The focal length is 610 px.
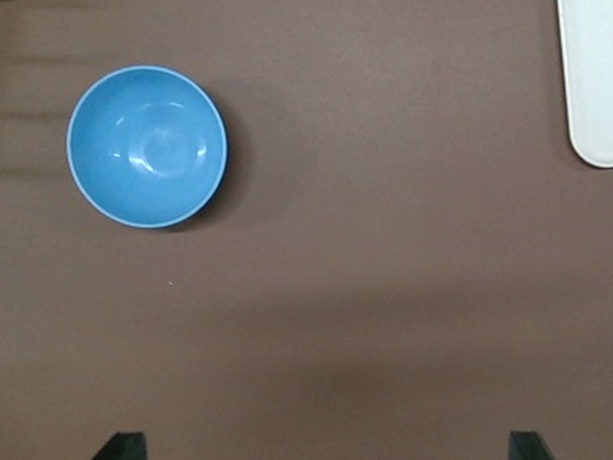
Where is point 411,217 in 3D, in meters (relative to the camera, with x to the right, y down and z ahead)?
(0.097, -0.012, 0.555)

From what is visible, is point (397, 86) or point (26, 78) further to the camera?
point (26, 78)

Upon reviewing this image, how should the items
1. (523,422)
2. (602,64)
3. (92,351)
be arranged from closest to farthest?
1. (602,64)
2. (523,422)
3. (92,351)

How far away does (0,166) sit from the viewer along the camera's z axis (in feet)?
1.959

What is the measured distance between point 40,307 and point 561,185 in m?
0.500

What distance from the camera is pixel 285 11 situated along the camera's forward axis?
21.69 inches

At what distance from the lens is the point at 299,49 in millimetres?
553

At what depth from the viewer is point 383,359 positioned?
1.875ft

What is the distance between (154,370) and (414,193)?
29.7cm

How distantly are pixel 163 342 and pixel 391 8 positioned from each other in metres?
0.373

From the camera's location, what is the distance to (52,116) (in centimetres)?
58.6

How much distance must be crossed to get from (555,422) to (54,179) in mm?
521

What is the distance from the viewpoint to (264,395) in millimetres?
588

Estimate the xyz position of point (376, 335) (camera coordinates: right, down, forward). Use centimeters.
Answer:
(6.7, 9.8, 57.0)

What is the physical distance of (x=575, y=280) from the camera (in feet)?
1.781

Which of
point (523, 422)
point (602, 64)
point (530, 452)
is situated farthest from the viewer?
point (523, 422)

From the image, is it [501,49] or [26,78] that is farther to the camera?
[26,78]

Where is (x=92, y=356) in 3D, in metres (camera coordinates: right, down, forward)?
(-0.201, 0.119, 0.605)

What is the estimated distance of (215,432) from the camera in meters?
0.598

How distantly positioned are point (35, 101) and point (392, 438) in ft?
1.500

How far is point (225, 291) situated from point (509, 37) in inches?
13.74

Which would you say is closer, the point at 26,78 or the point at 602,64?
the point at 602,64

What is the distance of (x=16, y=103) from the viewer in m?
0.590
